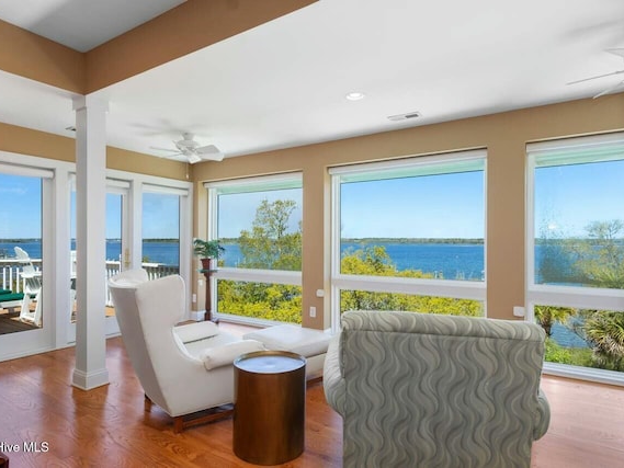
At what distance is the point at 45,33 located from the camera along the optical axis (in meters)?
2.85

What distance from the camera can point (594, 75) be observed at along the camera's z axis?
300cm

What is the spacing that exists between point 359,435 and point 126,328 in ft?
5.15

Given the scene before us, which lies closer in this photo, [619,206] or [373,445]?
[373,445]

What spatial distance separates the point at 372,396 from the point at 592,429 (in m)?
1.89

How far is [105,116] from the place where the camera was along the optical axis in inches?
140

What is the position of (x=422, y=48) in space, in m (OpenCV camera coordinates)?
(0.70, -1.17, 2.54)

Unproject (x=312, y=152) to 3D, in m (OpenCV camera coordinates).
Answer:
(0.00, -1.04, 5.12)

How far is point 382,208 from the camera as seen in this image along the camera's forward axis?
4927 millimetres

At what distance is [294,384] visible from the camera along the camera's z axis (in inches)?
89.2

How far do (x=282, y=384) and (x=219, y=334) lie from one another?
141cm

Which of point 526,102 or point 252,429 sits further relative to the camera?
point 526,102

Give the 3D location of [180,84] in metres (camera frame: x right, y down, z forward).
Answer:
(-1.03, -1.16, 3.08)

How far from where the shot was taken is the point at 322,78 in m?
3.00

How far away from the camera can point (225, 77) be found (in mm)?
2943

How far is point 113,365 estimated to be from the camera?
3.91 metres

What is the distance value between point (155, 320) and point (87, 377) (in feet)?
4.70

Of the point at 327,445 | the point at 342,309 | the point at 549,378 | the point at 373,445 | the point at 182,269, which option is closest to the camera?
the point at 373,445

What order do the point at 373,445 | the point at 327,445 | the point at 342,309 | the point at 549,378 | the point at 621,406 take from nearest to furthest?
the point at 373,445, the point at 327,445, the point at 621,406, the point at 549,378, the point at 342,309

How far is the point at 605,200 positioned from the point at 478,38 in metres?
2.28

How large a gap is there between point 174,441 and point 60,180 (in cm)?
342

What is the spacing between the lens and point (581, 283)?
376cm

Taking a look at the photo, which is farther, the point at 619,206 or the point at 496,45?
the point at 619,206
